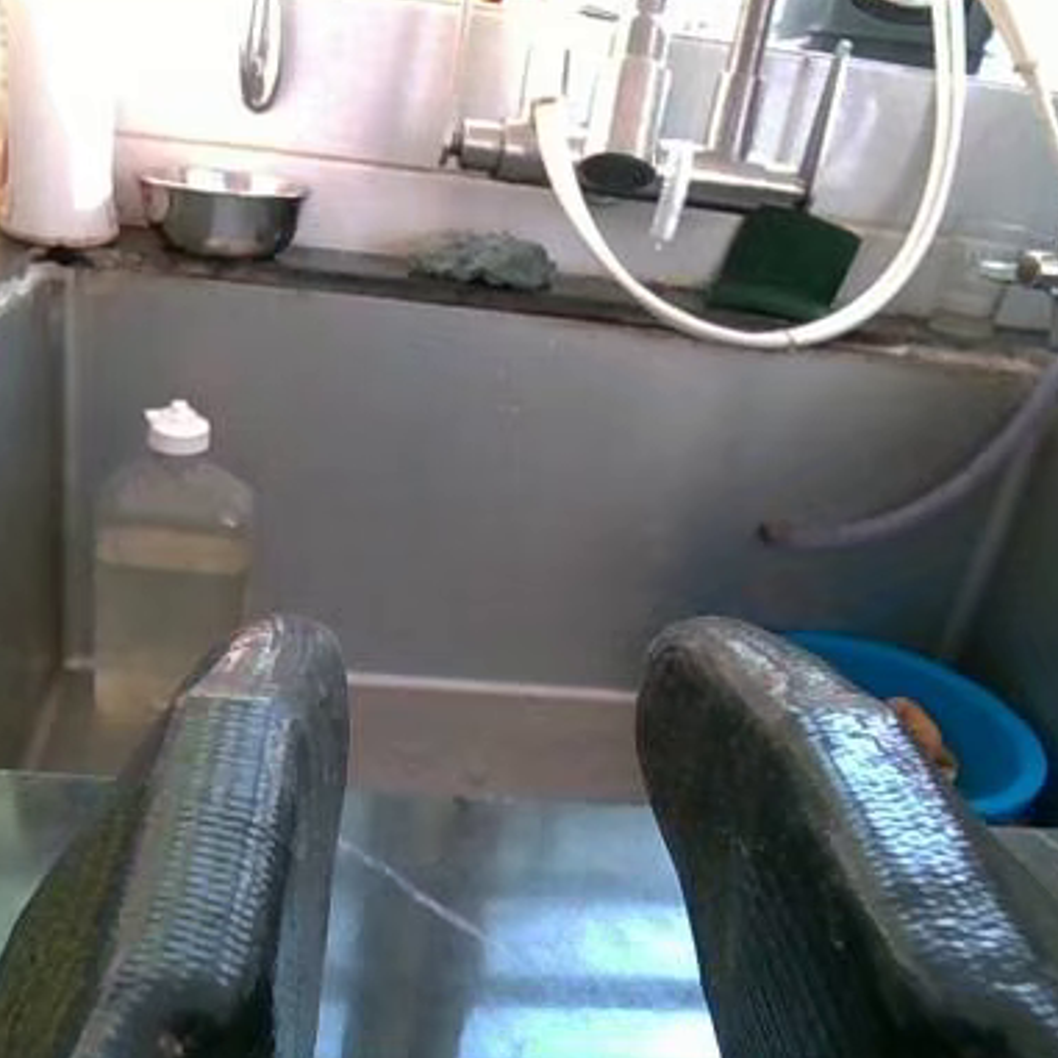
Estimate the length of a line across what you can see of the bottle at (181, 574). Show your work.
Real size ≈ 7.1 cm
Endpoints: (95, 574), (245, 574)
Size in the image = 245 − 95 = 150 px
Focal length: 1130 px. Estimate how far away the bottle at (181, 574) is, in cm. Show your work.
Distance from the camera = focal length × real size ÷ size in the image = 1130 × 7.1 ÷ 150 = 53.5 cm
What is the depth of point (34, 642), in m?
0.512
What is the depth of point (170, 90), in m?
0.558
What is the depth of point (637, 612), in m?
0.625
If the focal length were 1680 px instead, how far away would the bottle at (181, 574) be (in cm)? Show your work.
Distance from the camera = focal length × real size ÷ size in the image = 1680 × 7.1 ÷ 150 = 79.5 cm
